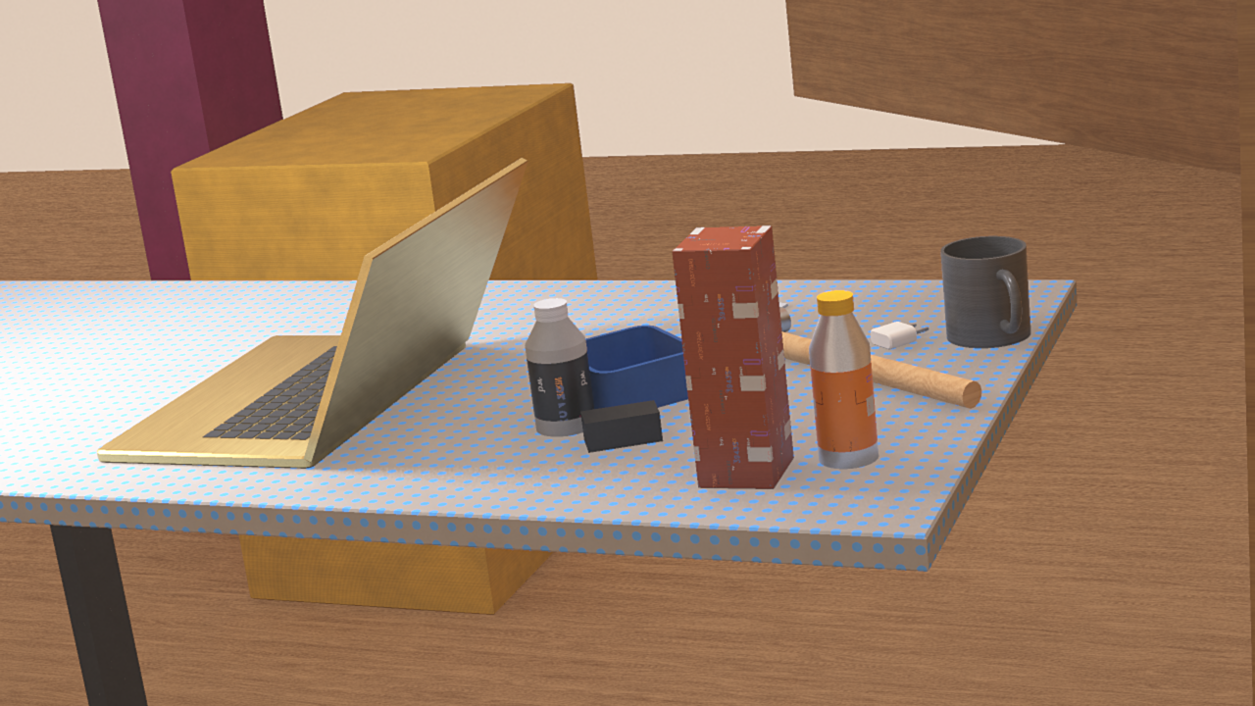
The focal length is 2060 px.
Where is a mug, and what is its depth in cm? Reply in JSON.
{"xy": [985, 291], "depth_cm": 194.6}
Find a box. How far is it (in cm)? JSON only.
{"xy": [733, 356], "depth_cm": 166.0}
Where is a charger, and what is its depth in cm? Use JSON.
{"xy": [895, 334], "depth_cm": 198.9}
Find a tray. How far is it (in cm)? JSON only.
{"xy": [639, 378], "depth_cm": 189.4}
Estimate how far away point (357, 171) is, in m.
3.287
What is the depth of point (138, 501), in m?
1.836
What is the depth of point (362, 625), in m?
3.503
